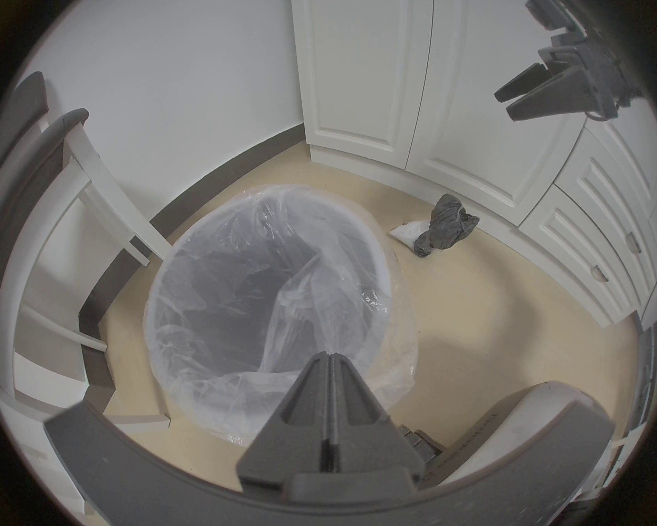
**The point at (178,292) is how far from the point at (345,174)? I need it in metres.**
Approx. 0.660 metres.

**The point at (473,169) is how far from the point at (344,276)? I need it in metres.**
Approx. 0.516 metres.

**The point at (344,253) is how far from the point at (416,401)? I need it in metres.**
Approx. 0.320 metres.

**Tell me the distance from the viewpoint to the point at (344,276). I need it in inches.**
Approx. 6.0 inches.

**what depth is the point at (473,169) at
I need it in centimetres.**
Approx. 37.1 centimetres.

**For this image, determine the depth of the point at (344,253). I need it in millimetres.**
Approx. 161 millimetres.

